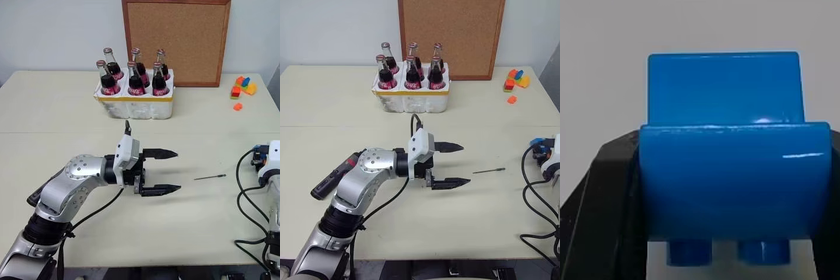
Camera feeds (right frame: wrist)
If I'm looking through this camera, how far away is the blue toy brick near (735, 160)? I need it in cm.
7.8 cm.
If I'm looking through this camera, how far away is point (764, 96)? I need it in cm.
8.6 cm.
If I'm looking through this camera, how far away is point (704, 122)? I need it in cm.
8.4 cm.
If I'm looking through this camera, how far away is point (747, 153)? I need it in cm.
7.8 cm.
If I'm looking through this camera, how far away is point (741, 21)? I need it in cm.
20.5 cm.
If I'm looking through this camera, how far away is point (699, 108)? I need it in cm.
8.5 cm.
